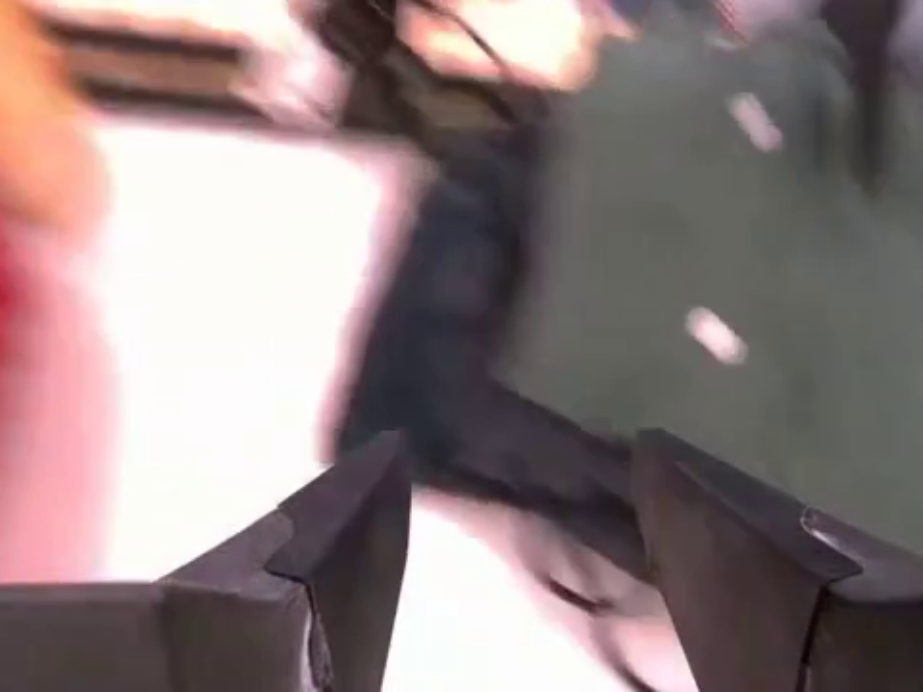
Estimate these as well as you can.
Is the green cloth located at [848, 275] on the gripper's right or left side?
right
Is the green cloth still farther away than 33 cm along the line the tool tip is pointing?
no
